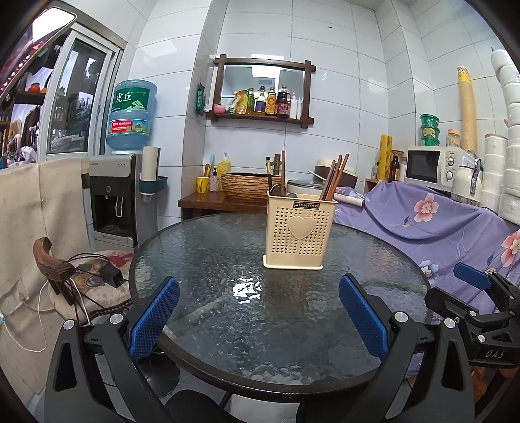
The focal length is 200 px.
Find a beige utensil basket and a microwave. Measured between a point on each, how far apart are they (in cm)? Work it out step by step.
Beige utensil basket: at (298, 224), depth ≈ 39.2 cm
Microwave: at (425, 165), depth ≈ 84.2 cm
Gap in the image plane ≈ 95.5 cm
Depth gap = 84.2 − 39.2 = 45.0 cm
Straight-line distance = √(gap in the image plane² + depth gap²) = √(95.5² + 45.0²) = 105.6 cm
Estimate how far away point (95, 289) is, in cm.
37.3
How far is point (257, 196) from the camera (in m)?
1.066
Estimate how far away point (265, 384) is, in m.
0.157
